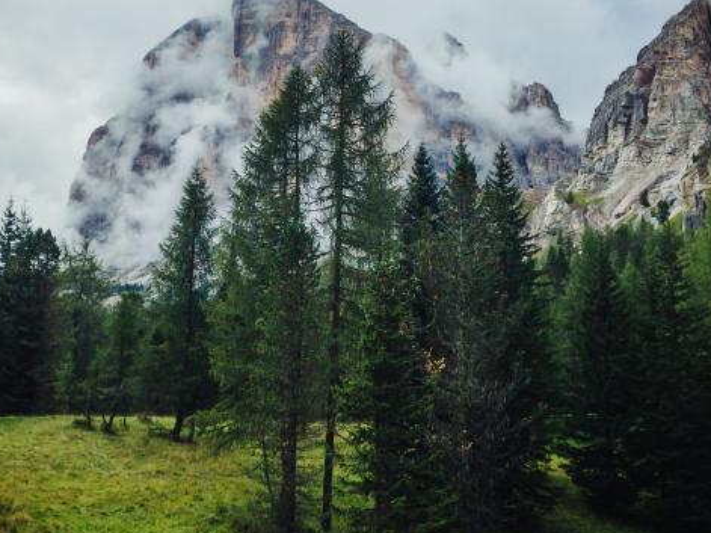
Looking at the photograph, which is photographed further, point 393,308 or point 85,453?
point 85,453

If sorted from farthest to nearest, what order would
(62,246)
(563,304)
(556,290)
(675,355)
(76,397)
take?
(556,290)
(563,304)
(62,246)
(76,397)
(675,355)

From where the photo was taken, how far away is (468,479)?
19956mm

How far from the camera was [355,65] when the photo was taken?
983 inches

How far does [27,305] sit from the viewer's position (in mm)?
40313

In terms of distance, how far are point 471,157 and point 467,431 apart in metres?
12.2

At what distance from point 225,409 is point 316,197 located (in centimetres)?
922

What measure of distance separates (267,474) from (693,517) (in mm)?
20173

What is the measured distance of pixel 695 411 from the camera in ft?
92.2

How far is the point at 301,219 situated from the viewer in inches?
932

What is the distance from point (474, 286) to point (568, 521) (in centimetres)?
1317

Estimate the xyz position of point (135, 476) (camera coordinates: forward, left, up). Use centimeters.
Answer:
(2531, 982, -934)

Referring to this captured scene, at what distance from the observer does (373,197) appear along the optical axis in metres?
23.7

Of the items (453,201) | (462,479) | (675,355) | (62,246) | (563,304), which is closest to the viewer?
(462,479)

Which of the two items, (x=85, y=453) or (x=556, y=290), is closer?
(x=85, y=453)

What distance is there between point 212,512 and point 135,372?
19108 mm

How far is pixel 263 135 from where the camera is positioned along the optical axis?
25.4 metres

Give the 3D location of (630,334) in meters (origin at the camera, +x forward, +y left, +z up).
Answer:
(32.16, -14.81, -3.70)

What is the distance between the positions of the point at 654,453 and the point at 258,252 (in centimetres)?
2091

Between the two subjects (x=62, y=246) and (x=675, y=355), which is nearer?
(x=675, y=355)

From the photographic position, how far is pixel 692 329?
29803mm

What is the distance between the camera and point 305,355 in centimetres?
1914

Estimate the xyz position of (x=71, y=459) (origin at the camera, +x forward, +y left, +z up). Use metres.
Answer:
(26.35, 13.20, -8.97)
